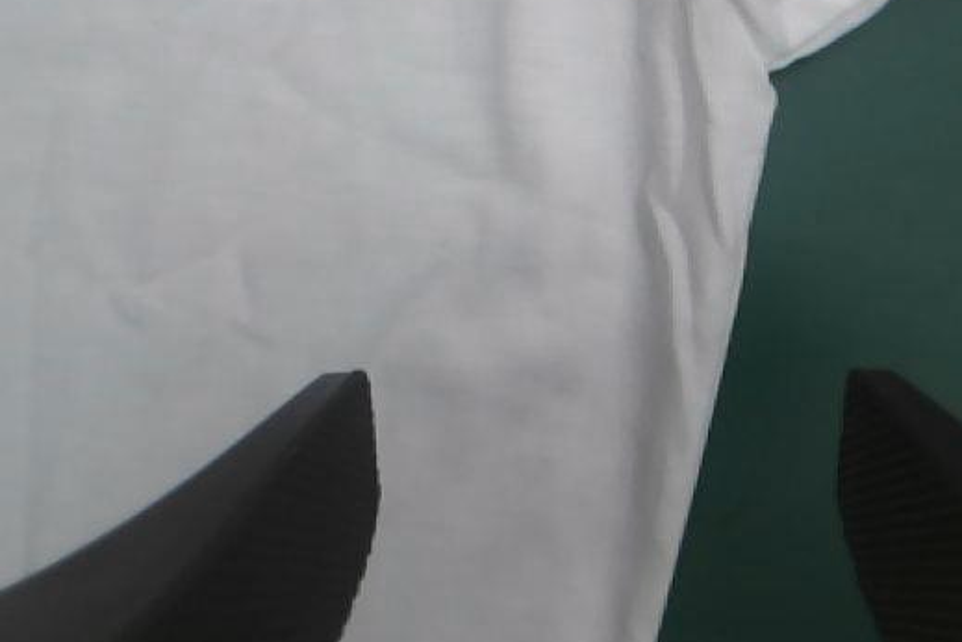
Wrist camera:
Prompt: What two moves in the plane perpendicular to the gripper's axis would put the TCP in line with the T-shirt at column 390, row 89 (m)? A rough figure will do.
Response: left 0.05 m, up 0.02 m

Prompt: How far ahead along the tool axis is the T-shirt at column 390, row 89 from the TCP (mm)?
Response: 101 mm

